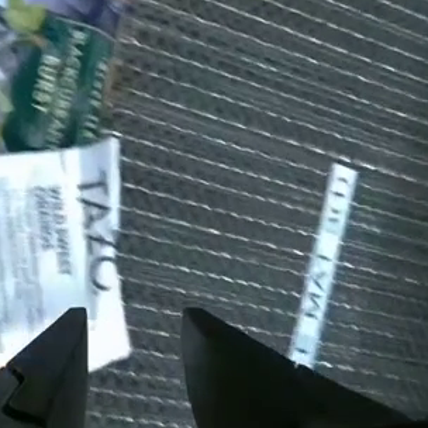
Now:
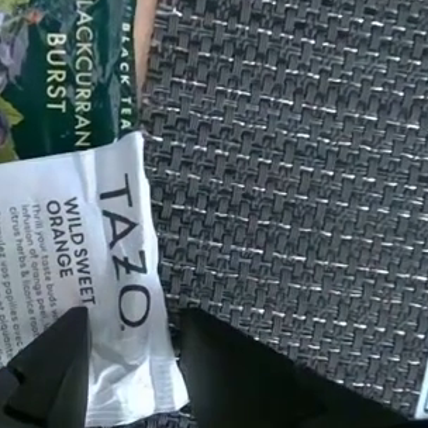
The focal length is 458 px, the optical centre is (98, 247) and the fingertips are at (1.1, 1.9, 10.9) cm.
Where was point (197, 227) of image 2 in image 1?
[142, 202]
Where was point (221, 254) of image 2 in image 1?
[159, 224]
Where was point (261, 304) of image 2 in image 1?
[186, 265]
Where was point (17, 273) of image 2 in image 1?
[7, 244]
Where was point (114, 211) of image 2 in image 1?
[91, 199]
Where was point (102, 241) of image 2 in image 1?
[79, 222]
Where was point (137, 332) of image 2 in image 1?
[106, 295]
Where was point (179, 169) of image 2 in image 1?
[132, 158]
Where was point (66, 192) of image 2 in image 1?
[53, 181]
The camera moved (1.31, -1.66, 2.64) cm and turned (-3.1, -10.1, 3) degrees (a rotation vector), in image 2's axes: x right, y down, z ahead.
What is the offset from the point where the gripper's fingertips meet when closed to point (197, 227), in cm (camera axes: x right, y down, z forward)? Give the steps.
Match in image 1: (142, 202)
Lens distortion: small
Without the rotation = (142, 202) rotated by (3.1, 10.1, -3) degrees = (223, 170)
Shift in y = 170 - 227 = -57 px
Pixels from centre = 170 - 247 = -77 px
Depth = (focal length × move down - pixels from centre × move ahead) / shift = (458 × (-1.66) - (-77) × 2.64) / (-57) = (-760.28 - (-203.28)) / (-57) = -557 / (-57) = 9.8 cm
Right of the camera = (x - centre x) × depth / focal length = (197 - 98) × 9.8 / 458 = 2.1 cm
Down from the camera = (y - centre y) × depth / focal length = (227 - 247) × 9.8 / 458 = -0.4 cm
Offset = (right, down, depth) - fingertips = (2.1, -0.4, 9.8) - (1.1, 1.9, 10.9) = (1.0, -2.3, -1.1) cm
Would closing now pinch that exact spot? no
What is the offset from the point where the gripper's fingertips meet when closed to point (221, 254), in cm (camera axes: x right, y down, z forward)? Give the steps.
Match in image 1: (159, 224)
Lens distortion: small
Without the rotation = (159, 224) rotated by (3.1, 10.1, -3) degrees = (242, 192)
Shift in y = 192 - 254 = -62 px
Pixels from centre = 192 - 247 = -55 px
Depth = (focal length × move down - pixels from centre × move ahead) / shift = (458 × (-1.66) - (-55) × 2.64) / (-62) = (-760.28 - (-145.2)) / (-62) = -615.08 / (-62) = 9.9 cm
Right of the camera = (x - centre x) × depth / focal length = (221 - 98) × 9.9 / 458 = 2.7 cm
Down from the camera = (y - centre y) × depth / focal length = (254 - 247) × 9.9 / 458 = 0.2 cm
Offset = (right, down, depth) - fingertips = (2.7, 0.2, 9.9) - (1.1, 1.9, 10.9) = (1.6, -1.7, -1.0) cm
Would closing now pinch that exact spot? no
